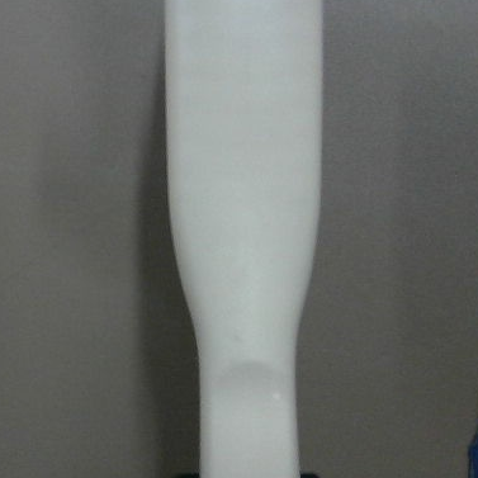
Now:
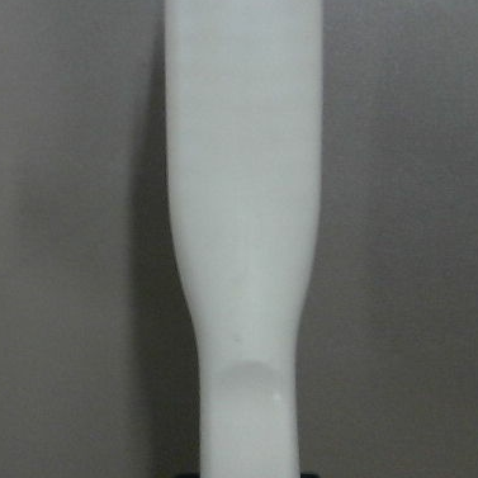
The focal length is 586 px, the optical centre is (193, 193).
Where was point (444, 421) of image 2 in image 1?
[429, 421]
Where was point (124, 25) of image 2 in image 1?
[123, 38]
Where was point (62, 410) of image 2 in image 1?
[65, 405]
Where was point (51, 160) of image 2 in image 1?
[53, 167]
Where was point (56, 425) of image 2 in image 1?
[59, 419]
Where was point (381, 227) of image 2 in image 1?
[369, 234]
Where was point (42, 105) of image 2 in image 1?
[45, 115]
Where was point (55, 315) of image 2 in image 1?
[58, 315]
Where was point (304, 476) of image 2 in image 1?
on the gripper
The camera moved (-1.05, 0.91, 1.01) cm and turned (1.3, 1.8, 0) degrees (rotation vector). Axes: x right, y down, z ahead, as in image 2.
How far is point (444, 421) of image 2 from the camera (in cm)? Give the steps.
Match in image 1: (429, 421)
Lens distortion: small
Without the rotation = (429, 421) rotated by (-1.3, -1.8, 0) degrees = (410, 434)
Shift in x = 410 - 444 = -34 px
Pixels from centre = 410 - 193 = 217 px
Depth = (focal length · move right - pixels from centre · move ahead) / shift = (586 · (-1.05) - 217 · 1.01) / (-34) = (-615.3 - 219.17) / (-34) = -834.47 / (-34) = 24.5 cm
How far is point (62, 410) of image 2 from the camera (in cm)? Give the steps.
Match in image 1: (65, 405)
Lens distortion: small
Without the rotation = (65, 405) rotated by (-1.3, -1.8, 0) degrees = (44, 422)
Shift in x = 44 - 62 = -18 px
Pixels from centre = 44 - 193 = -149 px
Depth = (focal length · move right - pixels from centre · move ahead) / shift = (586 · (-1.05) - (-149) · 1.01) / (-18) = (-615.3 - (-150.49)) / (-18) = -464.81 / (-18) = 25.8 cm
